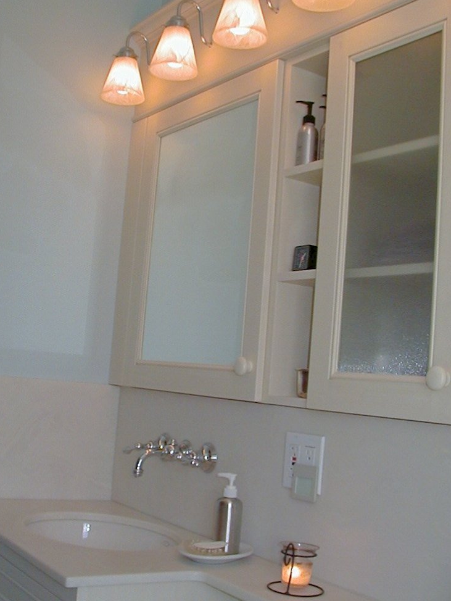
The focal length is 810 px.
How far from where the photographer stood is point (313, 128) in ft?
6.58

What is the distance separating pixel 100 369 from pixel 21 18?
1200 millimetres

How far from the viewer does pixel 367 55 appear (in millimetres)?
1772

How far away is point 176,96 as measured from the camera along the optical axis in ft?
8.25

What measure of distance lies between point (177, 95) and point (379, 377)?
1.27m

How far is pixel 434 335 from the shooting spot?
59.7 inches

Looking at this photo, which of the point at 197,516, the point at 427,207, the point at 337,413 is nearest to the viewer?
the point at 427,207

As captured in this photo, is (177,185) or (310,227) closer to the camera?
(310,227)

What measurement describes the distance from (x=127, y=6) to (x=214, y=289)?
4.07 ft

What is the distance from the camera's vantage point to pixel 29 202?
263cm

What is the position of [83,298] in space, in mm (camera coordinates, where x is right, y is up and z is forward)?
(-479, 5, 2725)

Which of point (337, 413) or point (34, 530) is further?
point (34, 530)

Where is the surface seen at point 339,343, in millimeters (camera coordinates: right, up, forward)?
(247, -92, 1758)

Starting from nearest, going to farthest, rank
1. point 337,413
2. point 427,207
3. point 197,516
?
point 427,207 → point 337,413 → point 197,516

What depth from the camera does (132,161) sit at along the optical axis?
2786 mm

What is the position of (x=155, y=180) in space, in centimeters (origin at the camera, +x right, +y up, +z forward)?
(-23, 39, 260)

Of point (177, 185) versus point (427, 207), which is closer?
point (427, 207)

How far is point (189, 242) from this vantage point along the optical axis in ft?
7.86

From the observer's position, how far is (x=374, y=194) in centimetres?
172

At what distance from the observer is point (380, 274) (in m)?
1.68

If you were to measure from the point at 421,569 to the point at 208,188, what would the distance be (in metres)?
1.19

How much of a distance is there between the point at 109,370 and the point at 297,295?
95 centimetres

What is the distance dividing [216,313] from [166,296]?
31cm
